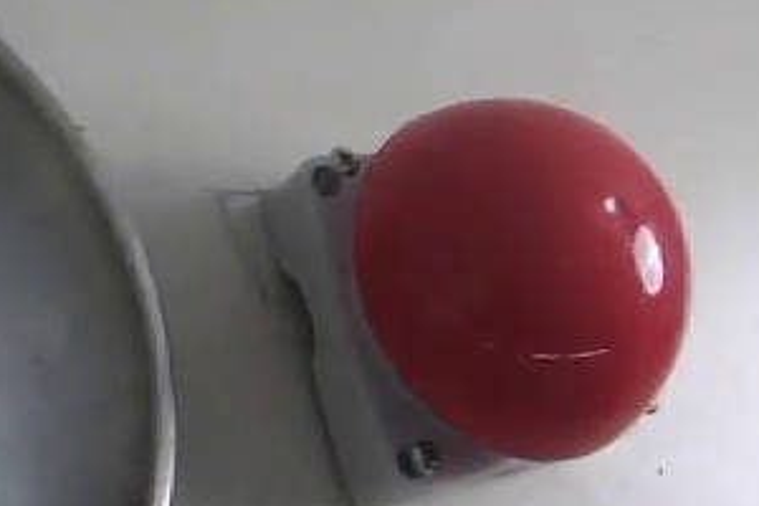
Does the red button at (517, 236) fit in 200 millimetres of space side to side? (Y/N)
Y.

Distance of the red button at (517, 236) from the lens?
Roughly 26.7 centimetres.

